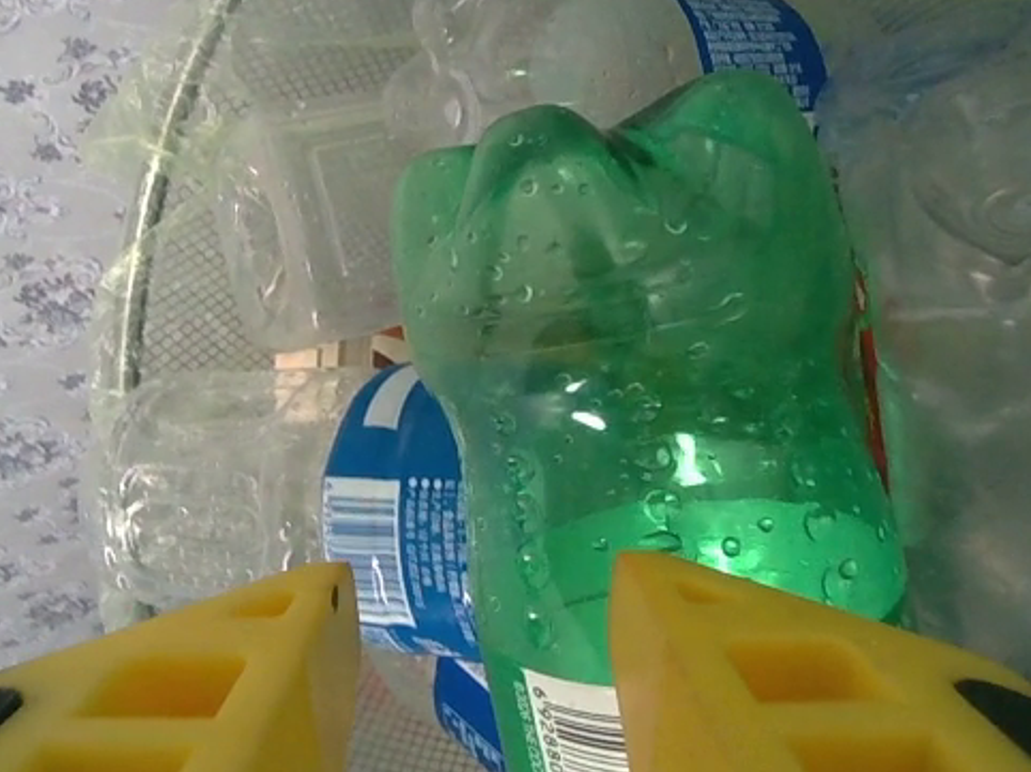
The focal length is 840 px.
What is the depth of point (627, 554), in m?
0.09
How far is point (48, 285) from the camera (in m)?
0.42
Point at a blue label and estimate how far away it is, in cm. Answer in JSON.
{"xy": [392, 482], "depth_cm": 16.2}
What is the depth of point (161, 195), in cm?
22.7
